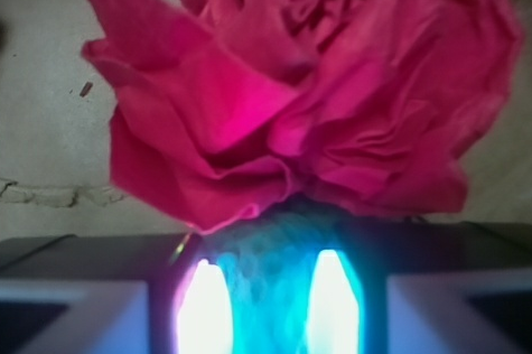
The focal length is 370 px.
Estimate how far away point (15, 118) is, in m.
0.083
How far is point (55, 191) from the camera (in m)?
0.082
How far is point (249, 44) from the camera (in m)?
0.038
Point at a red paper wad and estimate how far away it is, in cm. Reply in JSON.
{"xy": [302, 65], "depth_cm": 3.7}
